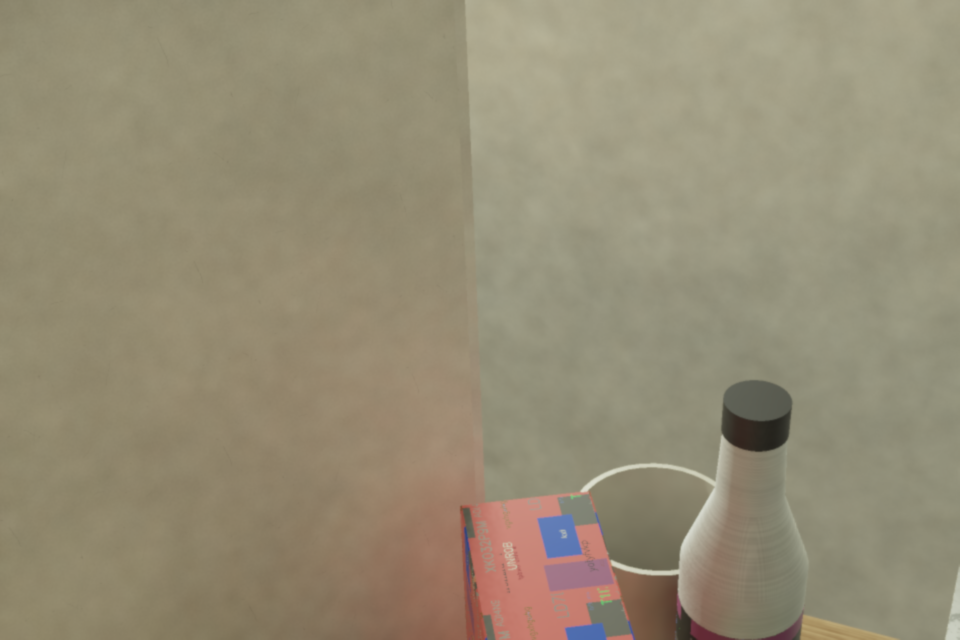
Operator: What distance is the bottle located at (746, 531) from the camera at?
Robot: around 67.9 cm
Operator: What distance is the spot at (306, 16) from the camera at?
Robot: around 55.7 cm
Operator: What distance is the spot at (446, 344) from the camera at?
Robot: around 67.1 cm
Operator: What distance is the spot at (487, 494) from the camera at?
Robot: around 134.1 cm
Operator: What distance is the spot at (630, 297) from the camera at?
Robot: around 116.6 cm
Operator: What distance is the spot at (380, 574) from the camera at?
Robot: around 71.8 cm
Operator: Determine the distance from the bottle located at (746, 531) to the spot at (306, 16).
Robot: around 30.3 cm
Operator: Let me know the depth of the spot at (627, 536).
Robot: around 86.2 cm
